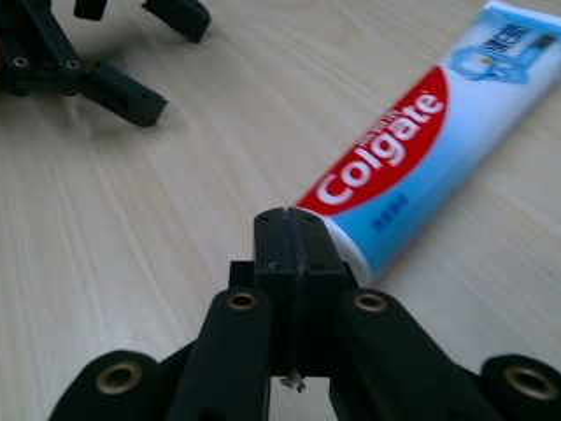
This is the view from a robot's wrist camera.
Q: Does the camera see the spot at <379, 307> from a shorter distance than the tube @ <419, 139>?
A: Yes.
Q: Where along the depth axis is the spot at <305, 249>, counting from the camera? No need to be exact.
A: 8cm.
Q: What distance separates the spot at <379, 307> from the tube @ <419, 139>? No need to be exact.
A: 9cm.
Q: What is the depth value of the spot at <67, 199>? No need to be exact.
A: 19cm.
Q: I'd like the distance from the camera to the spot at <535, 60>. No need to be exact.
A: 18cm.
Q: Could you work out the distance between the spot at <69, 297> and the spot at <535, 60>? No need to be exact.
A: 24cm.
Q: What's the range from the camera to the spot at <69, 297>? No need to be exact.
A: 16cm.
